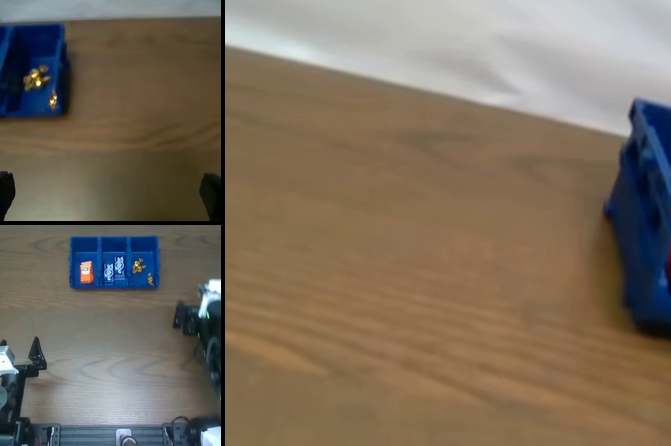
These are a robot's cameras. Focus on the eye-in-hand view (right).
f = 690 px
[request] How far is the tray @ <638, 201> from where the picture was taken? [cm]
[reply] Approx. 41.9 centimeters.
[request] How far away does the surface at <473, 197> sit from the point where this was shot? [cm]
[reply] Approx. 48.1 centimeters.
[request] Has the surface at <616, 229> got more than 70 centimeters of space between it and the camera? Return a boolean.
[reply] False
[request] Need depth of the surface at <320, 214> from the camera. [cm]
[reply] Approx. 43.1 centimeters.
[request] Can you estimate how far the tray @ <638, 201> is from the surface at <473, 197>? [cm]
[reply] Approx. 11.8 centimeters.
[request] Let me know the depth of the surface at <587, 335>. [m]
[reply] Approx. 0.383 meters.
